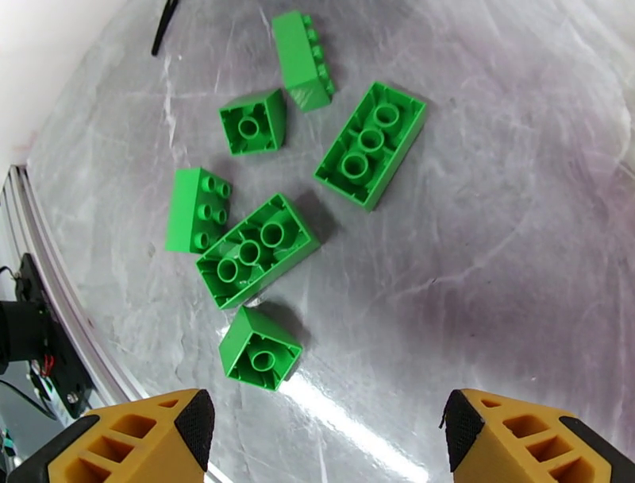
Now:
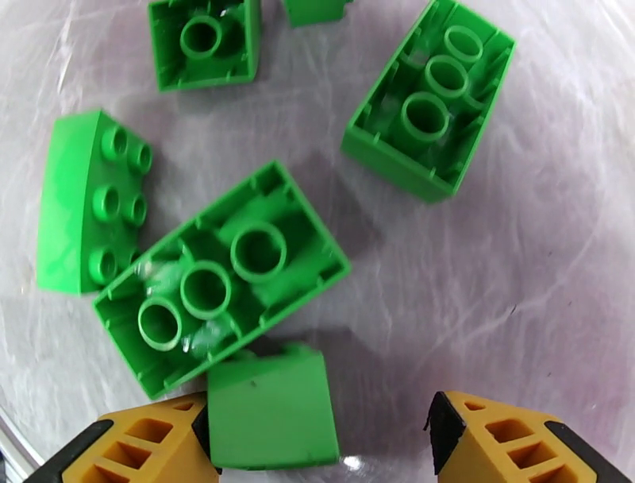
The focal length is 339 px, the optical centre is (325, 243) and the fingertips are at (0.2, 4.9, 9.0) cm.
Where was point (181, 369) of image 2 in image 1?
[234, 292]
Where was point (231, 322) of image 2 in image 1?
[260, 267]
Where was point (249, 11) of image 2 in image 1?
[269, 114]
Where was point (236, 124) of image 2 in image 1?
[273, 172]
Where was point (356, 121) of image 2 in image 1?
[316, 172]
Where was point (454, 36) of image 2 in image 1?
[380, 112]
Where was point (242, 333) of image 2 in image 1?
[264, 271]
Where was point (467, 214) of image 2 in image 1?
[398, 218]
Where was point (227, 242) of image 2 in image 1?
[262, 231]
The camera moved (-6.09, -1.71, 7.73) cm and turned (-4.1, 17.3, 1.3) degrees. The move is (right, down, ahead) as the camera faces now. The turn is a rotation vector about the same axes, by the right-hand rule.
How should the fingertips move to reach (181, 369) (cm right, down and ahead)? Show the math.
Match in image 1: (234, 292)
Lens distortion: too large to triangulate
Depth ≈ 8.1 cm
Right of the camera ≈ -3.9 cm
Down from the camera ≈ 3.4 cm
Offset = (right, down, depth) - fingertips = (-3.9, 3.4, 8.1) - (0.2, 4.9, 9.0) = (-4.1, -1.5, -0.9) cm
Would closing now pinch that exact spot? maybe
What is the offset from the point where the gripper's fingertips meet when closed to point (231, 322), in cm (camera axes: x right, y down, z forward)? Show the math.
Match in image 1: (260, 267)
Lens distortion: small
With the camera's turn undone = (260, 267) rotated by (4.1, -17.3, -1.3) degrees = (144, 247)
Shift in x = 144 - 231 = -87 px
Pixels from centre = 144 - 325 = -181 px
Depth = (focal length × move right - pixels from centre × move ahead) / shift = (339 × (-6.09) - (-181) × 7.73) / (-87) = (-2064.51 - (-1399.13)) / (-87) = -665.38 / (-87) = 7.6 cm
Right of the camera ≈ -2.2 cm
Down from the camera ≈ 1.9 cm
Offset = (right, down, depth) - fingertips = (-2.2, 1.9, 7.6) - (0.2, 4.9, 9.0) = (-2.4, -3.0, -1.4) cm
Would closing now pinch that exact spot? no
